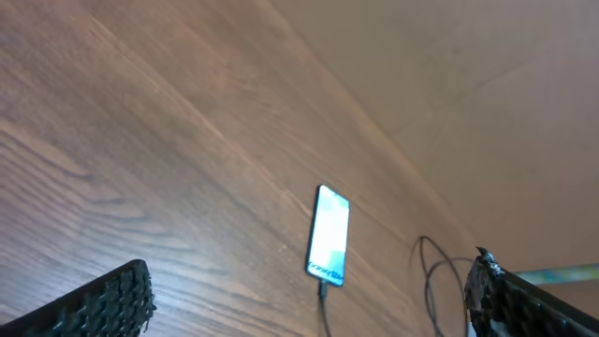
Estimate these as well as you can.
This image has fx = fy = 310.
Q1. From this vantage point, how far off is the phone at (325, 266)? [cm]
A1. 47.3 cm.

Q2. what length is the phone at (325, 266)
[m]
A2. 0.153 m.

